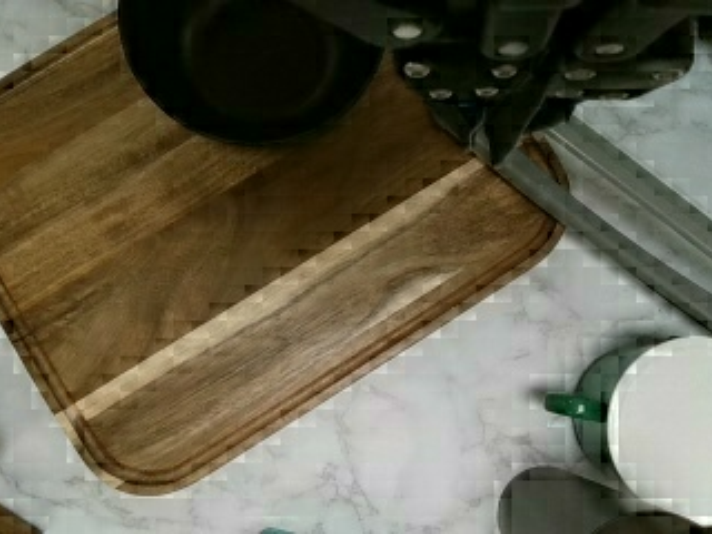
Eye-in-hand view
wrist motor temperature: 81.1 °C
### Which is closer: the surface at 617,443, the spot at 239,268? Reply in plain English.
Of the surface at 617,443 and the spot at 239,268, the lower depth value goes to the surface at 617,443.

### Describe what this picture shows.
A robot's dark gripper hangs over a striped wooden cutting board with a round black pan on it, with a white round item and a green handle off to the right.

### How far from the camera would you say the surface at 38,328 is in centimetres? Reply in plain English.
The scene depth at the surface at 38,328 is 47.7 centimetres.

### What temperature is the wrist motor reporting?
The wrist motor is reporting 81.1 °C.

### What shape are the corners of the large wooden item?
Its corners are rounded.

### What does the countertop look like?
White marble with grey veins

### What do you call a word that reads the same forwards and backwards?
It is called a palindrome.

